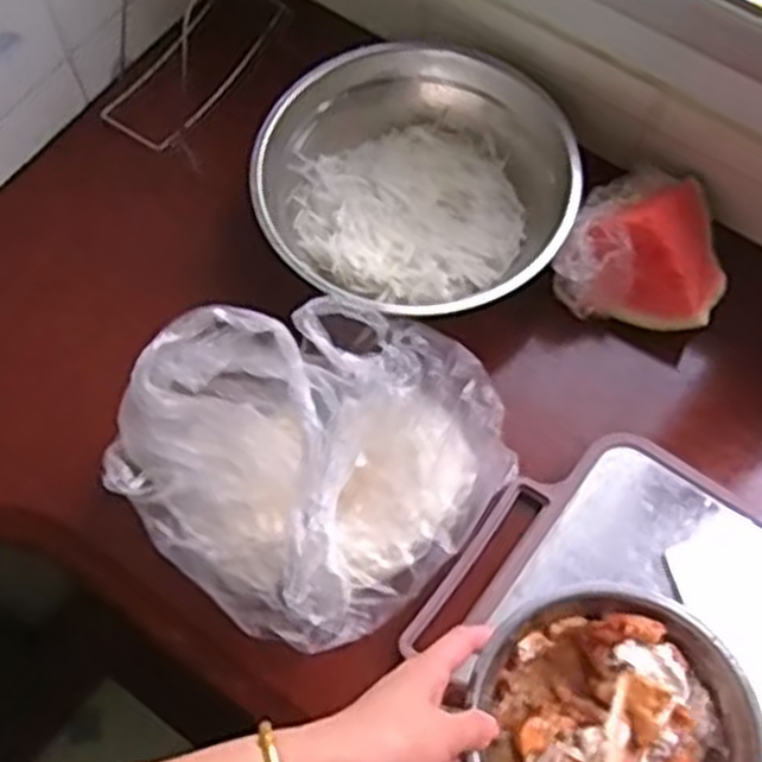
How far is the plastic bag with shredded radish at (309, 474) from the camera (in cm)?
60.6
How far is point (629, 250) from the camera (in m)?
0.644
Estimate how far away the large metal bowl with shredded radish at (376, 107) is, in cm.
68.9
